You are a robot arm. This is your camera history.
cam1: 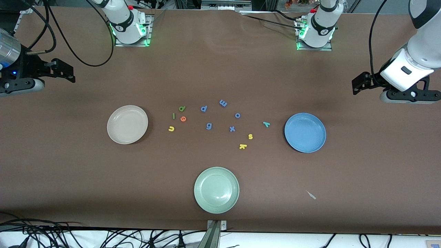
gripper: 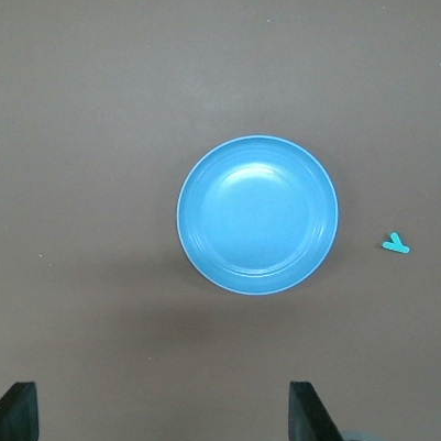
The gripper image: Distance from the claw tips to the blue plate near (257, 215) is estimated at 39.7cm.
